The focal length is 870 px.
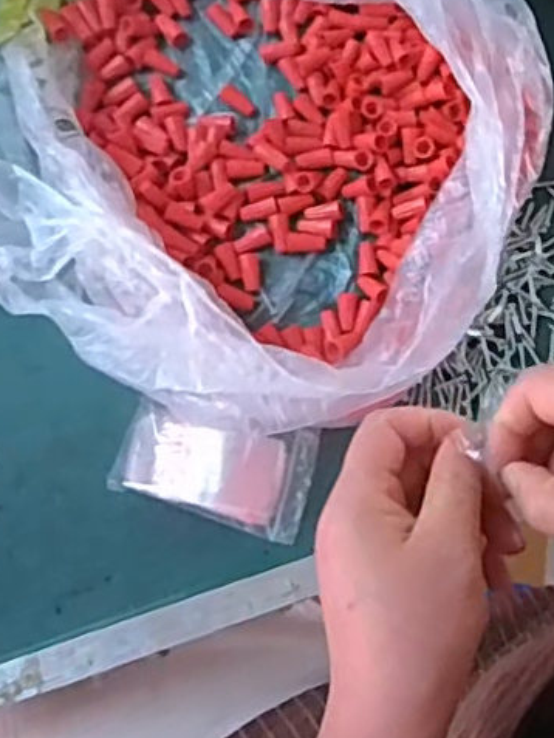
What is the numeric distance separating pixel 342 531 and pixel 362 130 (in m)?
0.274

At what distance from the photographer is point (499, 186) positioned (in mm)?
423

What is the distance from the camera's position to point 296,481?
1.594 feet

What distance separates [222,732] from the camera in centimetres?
50.8

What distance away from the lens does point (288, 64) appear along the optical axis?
1.740 ft

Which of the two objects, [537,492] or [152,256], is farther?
[152,256]

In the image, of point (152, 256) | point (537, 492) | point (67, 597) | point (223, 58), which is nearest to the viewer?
point (537, 492)

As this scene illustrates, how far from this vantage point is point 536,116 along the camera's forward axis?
1.590ft

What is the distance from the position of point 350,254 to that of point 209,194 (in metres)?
0.090

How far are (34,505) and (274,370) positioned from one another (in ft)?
0.549

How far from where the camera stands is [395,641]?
31.4 cm

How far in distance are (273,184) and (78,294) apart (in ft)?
0.419

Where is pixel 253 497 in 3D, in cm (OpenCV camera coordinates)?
(-1.1, 6.8, 48.6)

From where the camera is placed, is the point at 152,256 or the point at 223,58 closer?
the point at 152,256

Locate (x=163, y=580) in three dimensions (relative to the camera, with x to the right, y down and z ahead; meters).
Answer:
(-0.057, 0.111, 0.493)

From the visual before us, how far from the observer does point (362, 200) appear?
514mm

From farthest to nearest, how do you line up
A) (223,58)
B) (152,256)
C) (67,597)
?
1. (223,58)
2. (67,597)
3. (152,256)

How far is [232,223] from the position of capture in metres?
0.517

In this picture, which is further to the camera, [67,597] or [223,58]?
[223,58]

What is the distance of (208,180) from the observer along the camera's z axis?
0.523 metres

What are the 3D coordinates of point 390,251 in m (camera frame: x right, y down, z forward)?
(0.067, -0.069, 0.502)

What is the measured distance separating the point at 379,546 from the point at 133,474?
7.81 inches

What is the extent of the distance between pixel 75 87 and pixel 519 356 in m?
0.313
